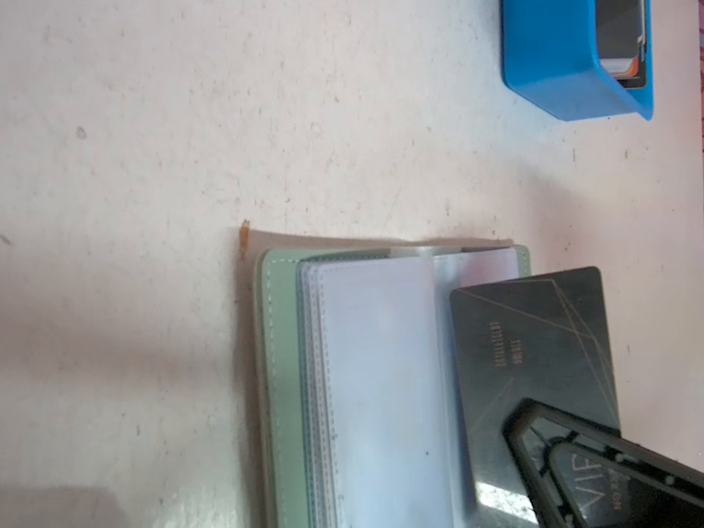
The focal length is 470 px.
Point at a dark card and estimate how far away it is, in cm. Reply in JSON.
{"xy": [529, 327], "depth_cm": 16.5}
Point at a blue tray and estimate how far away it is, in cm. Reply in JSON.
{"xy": [552, 68], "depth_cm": 20.2}
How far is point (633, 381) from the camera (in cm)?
35.4
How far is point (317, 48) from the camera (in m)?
0.14
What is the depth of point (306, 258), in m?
0.12
